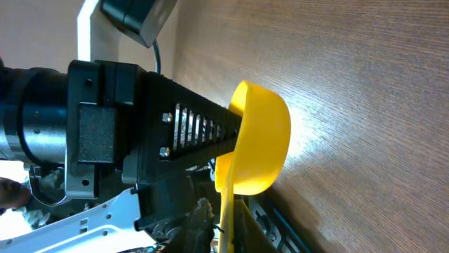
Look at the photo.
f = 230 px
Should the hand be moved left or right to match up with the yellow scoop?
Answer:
Right
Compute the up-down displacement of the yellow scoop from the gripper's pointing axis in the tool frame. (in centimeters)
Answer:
0.1 cm up
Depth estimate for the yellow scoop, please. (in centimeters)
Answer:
~11.9 cm
